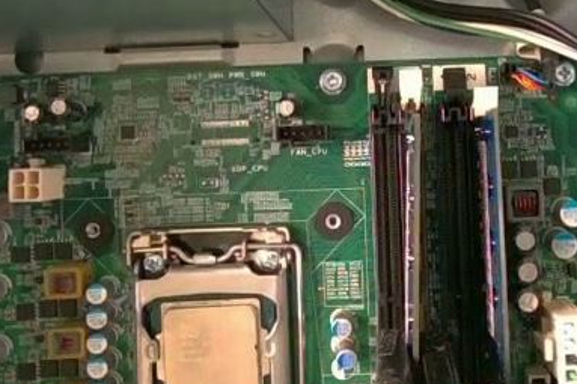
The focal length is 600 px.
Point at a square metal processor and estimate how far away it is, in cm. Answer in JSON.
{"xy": [208, 336], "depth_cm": 18.0}
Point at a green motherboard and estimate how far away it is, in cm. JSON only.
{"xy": [125, 238], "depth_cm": 18.6}
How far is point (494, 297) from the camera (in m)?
0.166
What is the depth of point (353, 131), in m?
0.188
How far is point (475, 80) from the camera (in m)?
0.174
